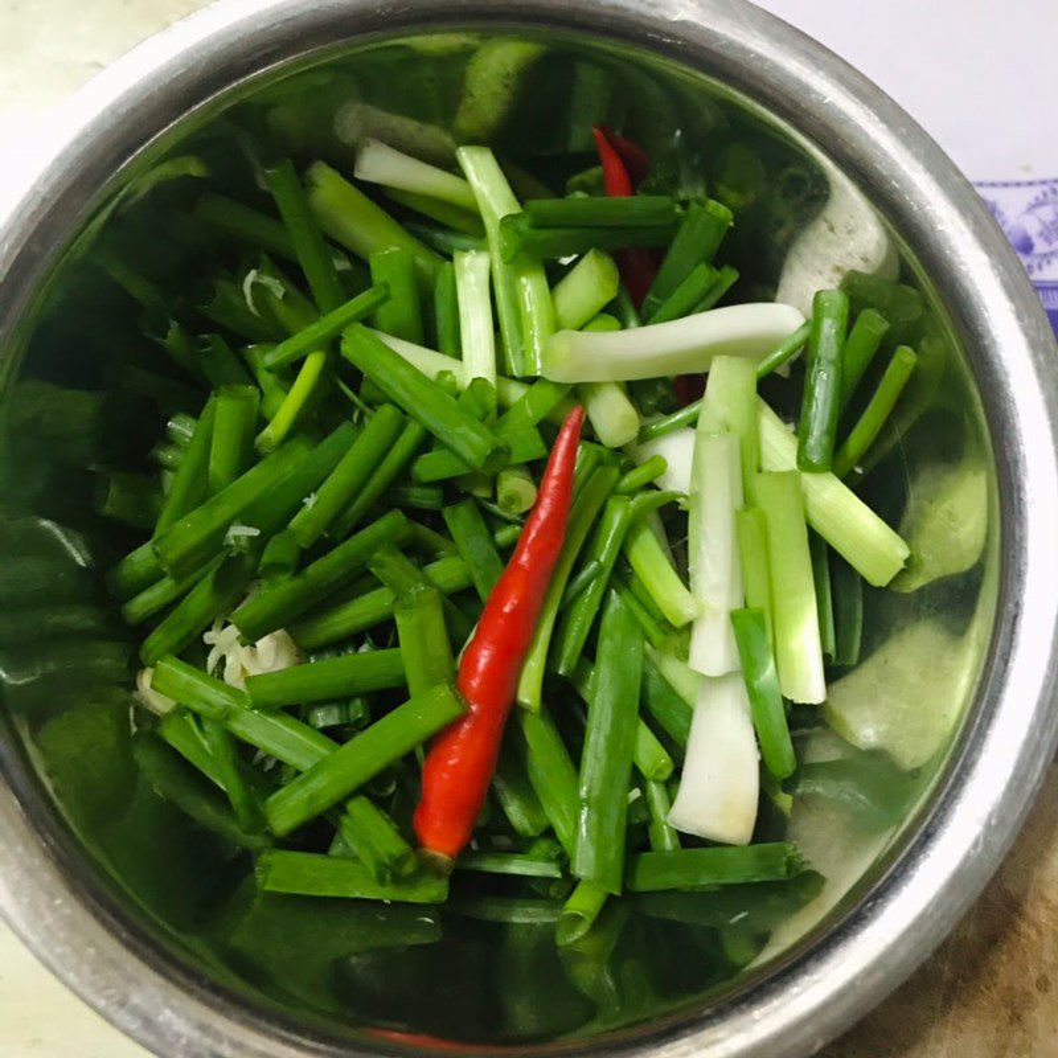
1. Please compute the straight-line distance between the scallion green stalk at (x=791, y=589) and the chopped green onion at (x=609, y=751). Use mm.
42 millimetres
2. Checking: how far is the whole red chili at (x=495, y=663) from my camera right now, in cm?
27.0 centimetres
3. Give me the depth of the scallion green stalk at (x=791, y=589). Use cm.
27.6 centimetres
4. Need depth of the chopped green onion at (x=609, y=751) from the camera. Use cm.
27.2 centimetres
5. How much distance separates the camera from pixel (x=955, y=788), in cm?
24.8 centimetres
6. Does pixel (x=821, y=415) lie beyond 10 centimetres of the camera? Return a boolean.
True
